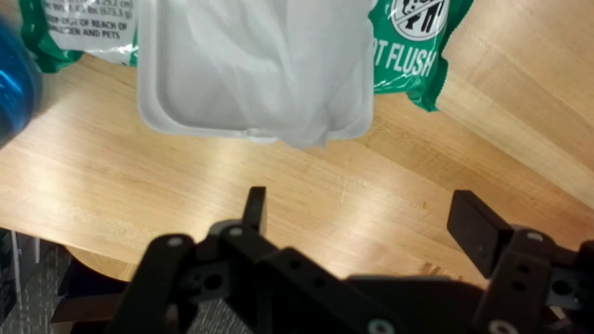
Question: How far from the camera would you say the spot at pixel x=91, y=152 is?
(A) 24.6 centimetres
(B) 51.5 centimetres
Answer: (A) 24.6 centimetres

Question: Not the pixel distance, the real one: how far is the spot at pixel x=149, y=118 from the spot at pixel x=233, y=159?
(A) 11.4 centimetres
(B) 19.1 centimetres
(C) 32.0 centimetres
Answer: (A) 11.4 centimetres

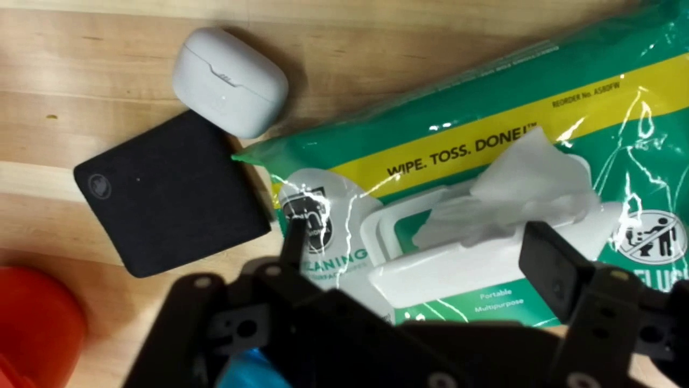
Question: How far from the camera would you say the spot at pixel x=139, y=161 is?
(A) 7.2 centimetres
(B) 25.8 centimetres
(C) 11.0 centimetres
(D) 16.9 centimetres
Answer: (B) 25.8 centimetres

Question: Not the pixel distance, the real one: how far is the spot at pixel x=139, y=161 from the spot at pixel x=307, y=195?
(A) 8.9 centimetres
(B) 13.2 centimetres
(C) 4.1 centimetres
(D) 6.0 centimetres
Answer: (B) 13.2 centimetres

